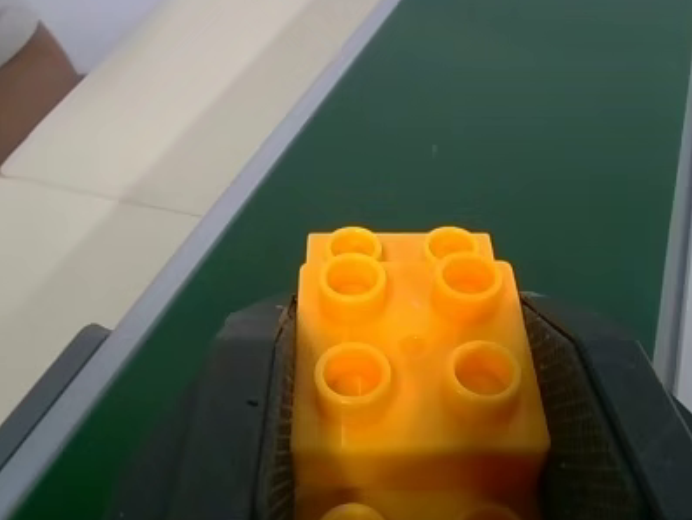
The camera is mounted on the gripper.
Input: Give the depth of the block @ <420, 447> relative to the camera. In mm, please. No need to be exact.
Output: 77 mm
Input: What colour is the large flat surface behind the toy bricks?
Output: Dark green.
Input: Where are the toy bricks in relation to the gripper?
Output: The toy bricks are between the gripper's two jaws.
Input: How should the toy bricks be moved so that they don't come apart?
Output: Grip the sides firmly and avoid twisting.
